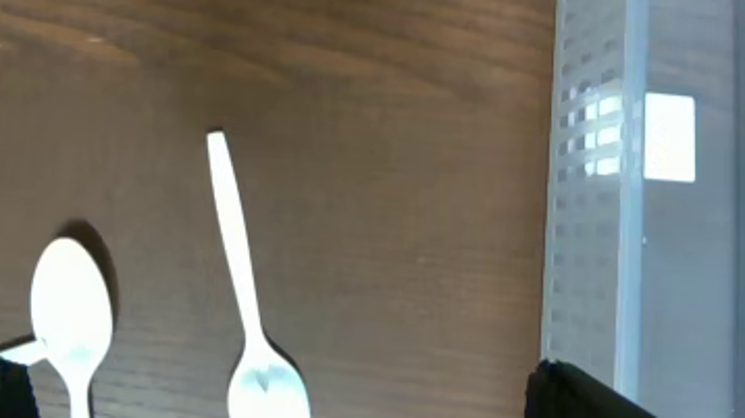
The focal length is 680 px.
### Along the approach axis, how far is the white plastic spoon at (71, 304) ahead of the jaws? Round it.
About 0.18 metres

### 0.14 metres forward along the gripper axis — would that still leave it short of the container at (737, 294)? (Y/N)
Y

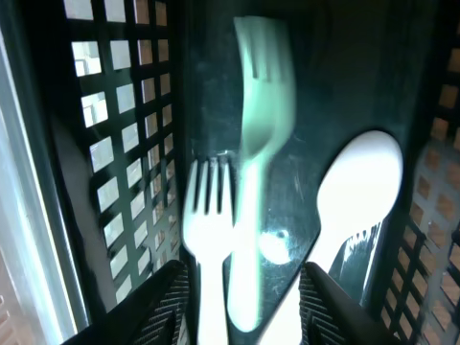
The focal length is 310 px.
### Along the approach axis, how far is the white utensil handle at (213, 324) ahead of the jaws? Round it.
About 0.05 metres

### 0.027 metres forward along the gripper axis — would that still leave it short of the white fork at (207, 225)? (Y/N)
Y

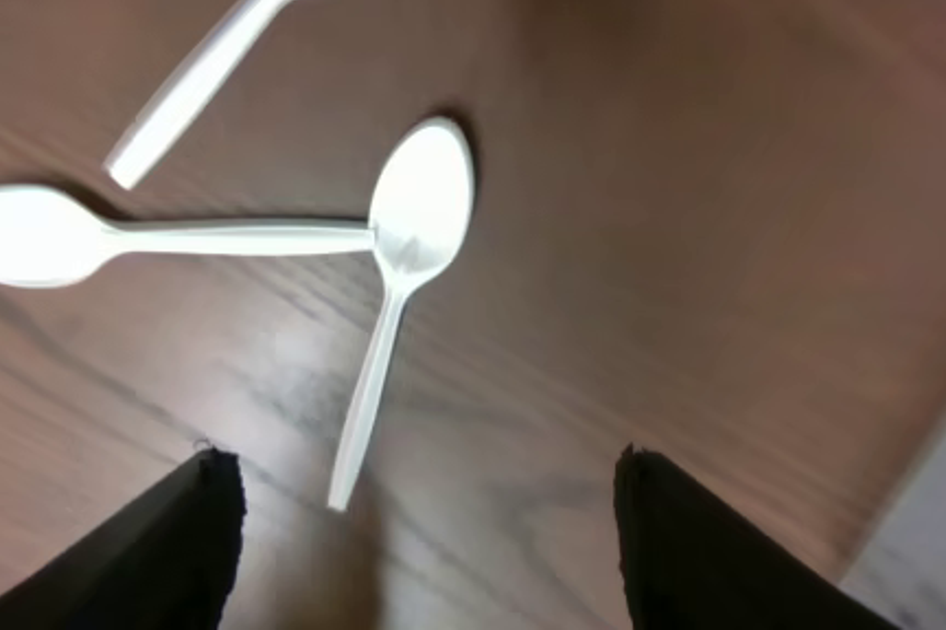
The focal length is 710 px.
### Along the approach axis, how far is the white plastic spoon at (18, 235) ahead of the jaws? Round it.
About 0.19 metres

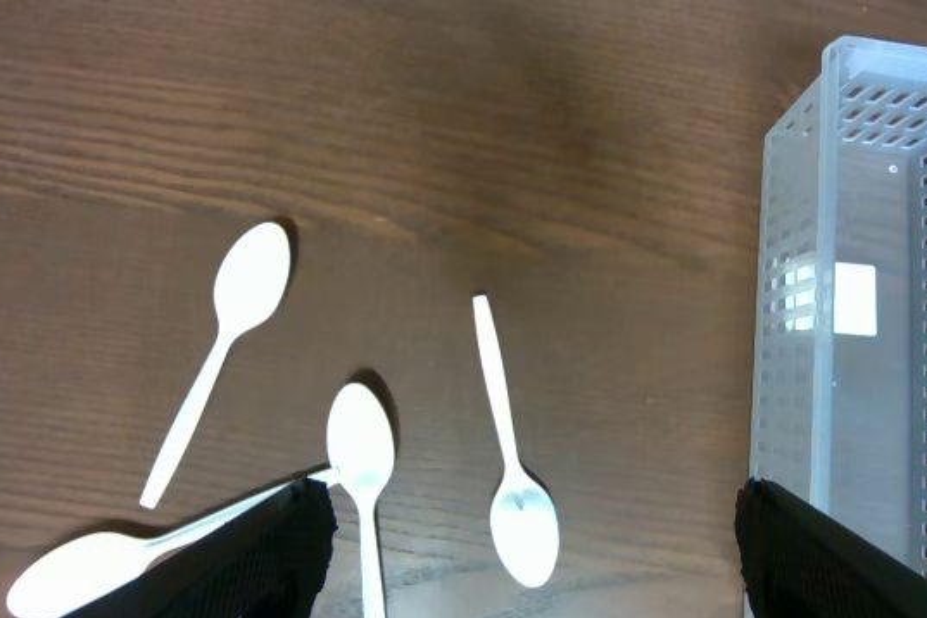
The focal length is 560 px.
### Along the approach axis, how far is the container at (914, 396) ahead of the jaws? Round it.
About 0.22 metres

